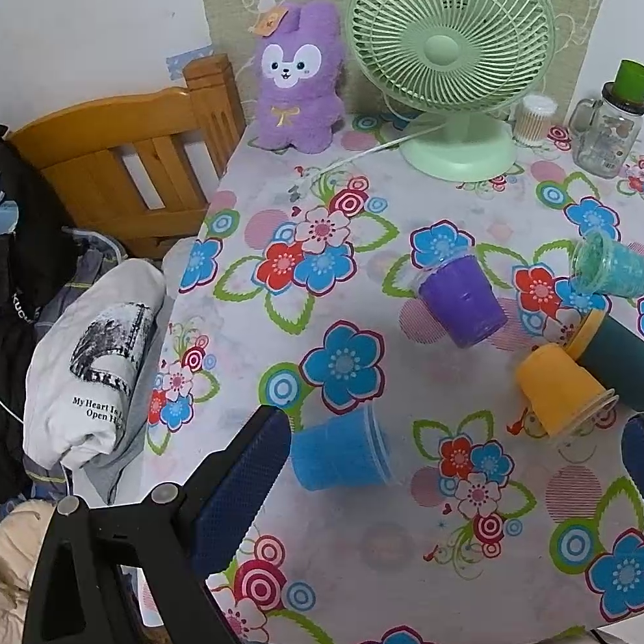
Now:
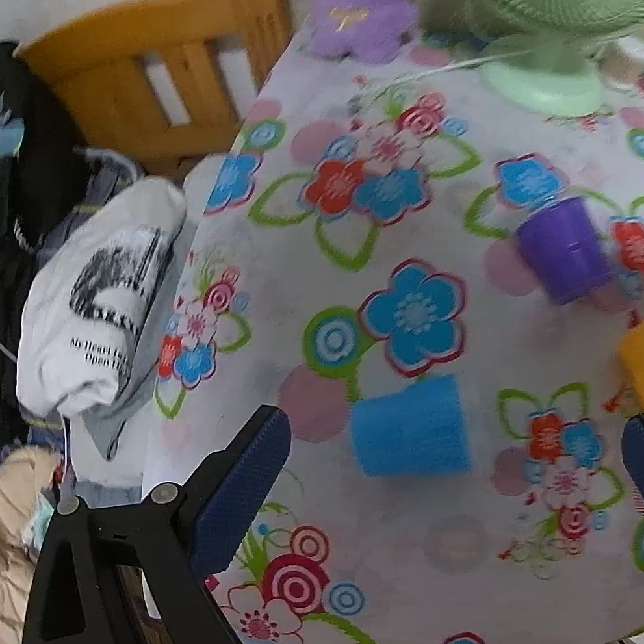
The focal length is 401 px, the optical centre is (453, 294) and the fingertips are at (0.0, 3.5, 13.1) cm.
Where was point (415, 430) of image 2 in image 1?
[345, 454]
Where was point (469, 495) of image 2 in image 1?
[393, 506]
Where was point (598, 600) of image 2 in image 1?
[522, 599]
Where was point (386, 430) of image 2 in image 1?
[323, 455]
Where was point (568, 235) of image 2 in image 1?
[460, 288]
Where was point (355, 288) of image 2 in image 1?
[297, 347]
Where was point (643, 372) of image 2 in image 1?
[536, 398]
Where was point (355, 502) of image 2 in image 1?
[303, 514]
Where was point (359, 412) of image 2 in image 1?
[295, 439]
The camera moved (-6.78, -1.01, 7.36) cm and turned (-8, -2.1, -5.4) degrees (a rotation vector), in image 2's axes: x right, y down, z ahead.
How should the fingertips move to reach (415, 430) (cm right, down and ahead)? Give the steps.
In image 1: (345, 454)
Lens distortion: too large to triangulate
Depth by eye ≈ 22.5 cm
Right of the camera ≈ -2.3 cm
Down from the camera ≈ 8.0 cm
Offset = (right, down, depth) − fingertips = (-2.3, 8.0, 22.5) − (0.0, 3.5, 13.1) = (-2.3, 4.5, 9.4) cm
Is that point where the fingertips would close? no
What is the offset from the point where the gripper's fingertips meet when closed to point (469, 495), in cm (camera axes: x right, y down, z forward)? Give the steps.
In image 1: (393, 506)
Lens distortion: too large to triangulate
Depth by eye ≈ 26.7 cm
Right of the camera ≈ 1.2 cm
Down from the camera ≈ 14.8 cm
Offset = (right, down, depth) − fingertips = (1.2, 14.8, 26.7) − (0.0, 3.5, 13.1) = (1.2, 11.3, 13.6) cm
Is that point where the fingertips would close? no
